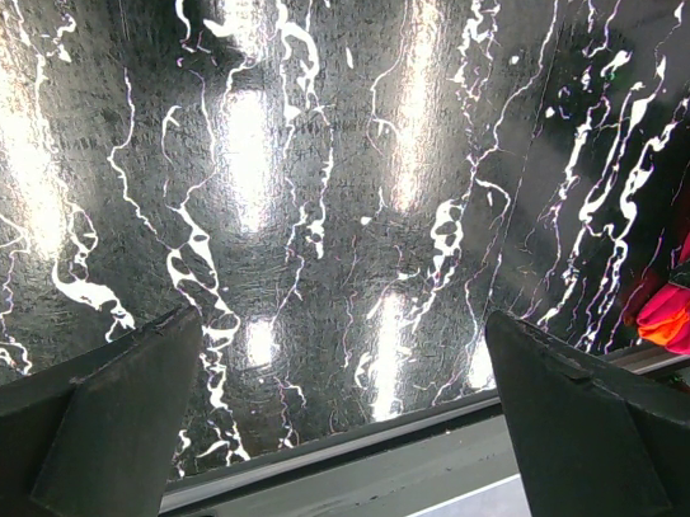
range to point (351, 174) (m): 0.28
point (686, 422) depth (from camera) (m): 0.06
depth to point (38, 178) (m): 0.22
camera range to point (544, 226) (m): 0.37
